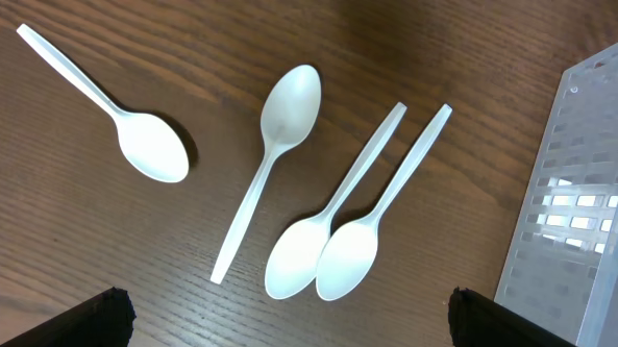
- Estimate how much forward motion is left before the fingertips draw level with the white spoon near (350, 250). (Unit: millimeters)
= 125
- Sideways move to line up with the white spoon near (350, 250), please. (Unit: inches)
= right by 1.8
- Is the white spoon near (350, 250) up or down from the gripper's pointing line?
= down
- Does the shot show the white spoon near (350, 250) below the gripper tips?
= no
